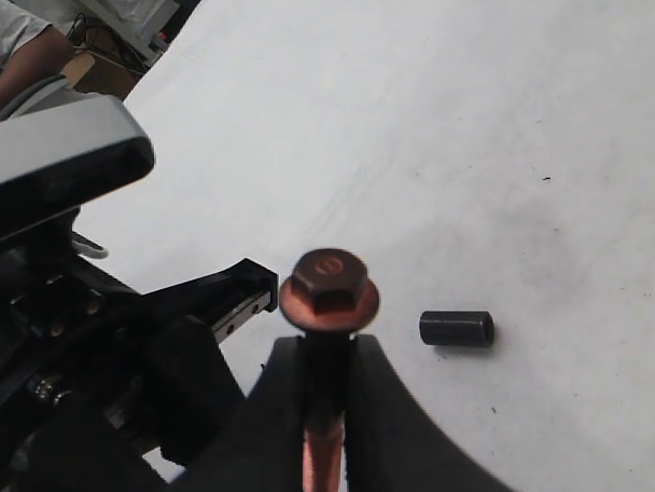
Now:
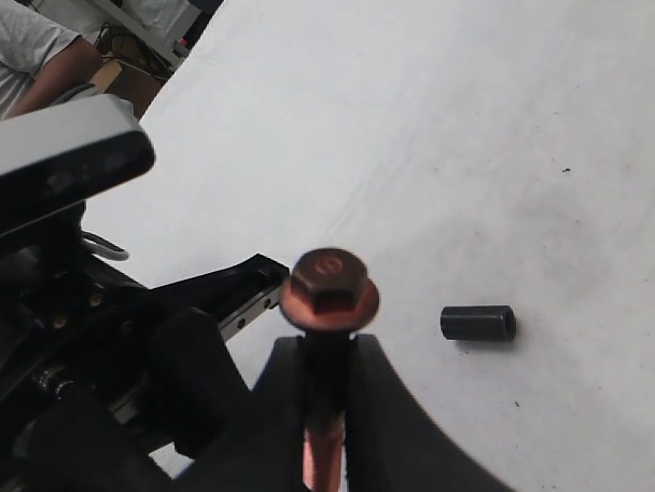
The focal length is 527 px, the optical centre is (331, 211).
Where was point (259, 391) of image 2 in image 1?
on the gripper
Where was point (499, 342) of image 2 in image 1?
[477, 348]
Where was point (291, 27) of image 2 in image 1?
[273, 26]
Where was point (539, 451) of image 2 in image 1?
[515, 458]
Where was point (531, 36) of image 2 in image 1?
[514, 45]
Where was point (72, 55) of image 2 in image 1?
[43, 45]
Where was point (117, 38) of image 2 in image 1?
[92, 29]
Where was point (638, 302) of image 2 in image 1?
[615, 311]
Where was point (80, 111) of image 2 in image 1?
moved
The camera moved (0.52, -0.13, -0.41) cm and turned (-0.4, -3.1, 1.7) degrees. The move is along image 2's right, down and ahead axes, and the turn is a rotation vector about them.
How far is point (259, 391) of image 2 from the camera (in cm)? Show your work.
Same point in image 1: it moves with the camera, so can't triangulate
Estimated depth ≈ 9.0 cm
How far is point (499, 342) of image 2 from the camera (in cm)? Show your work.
Same point in image 1: (477, 348)
Lens distortion: small
Without the rotation = (477, 348) rotated by (0.4, 3.1, -1.7) degrees = (512, 341)
Disparity in x = 512 − 499 = 13 px
Pixels from centre = 512 − 331 = 181 px
Depth = (focal length × move right − pixels from centre × move ahead) / disparity = (527 × 0.52 − 181 × (-0.41)) / 13 = (274.04 − (-74.21)) / 13 = 348.25 / 13 = 26.8 cm
